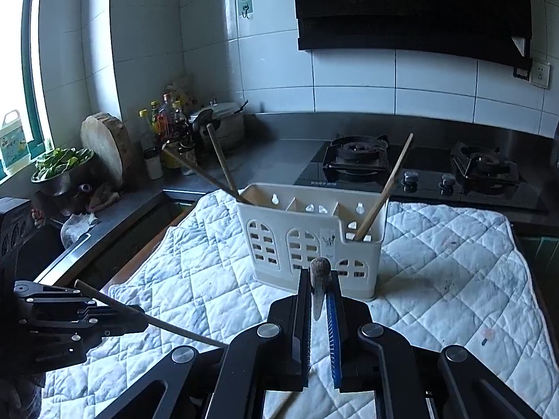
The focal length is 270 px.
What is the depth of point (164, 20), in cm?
89.2
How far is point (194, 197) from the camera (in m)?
0.781
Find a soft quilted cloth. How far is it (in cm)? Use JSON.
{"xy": [454, 277], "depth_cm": 39.5}
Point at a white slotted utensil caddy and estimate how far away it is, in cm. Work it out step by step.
Pixel: (294, 225)
Endpoints: (244, 234), (380, 247)
Size in the image = √((380 − 244)² + (247 − 234)²) = 137 px
Real size ≈ 18.4 cm
Distance from the camera = focal length × real size / size in the image = 270 × 18.4 / 137 = 36.3 cm
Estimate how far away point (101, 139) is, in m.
0.708
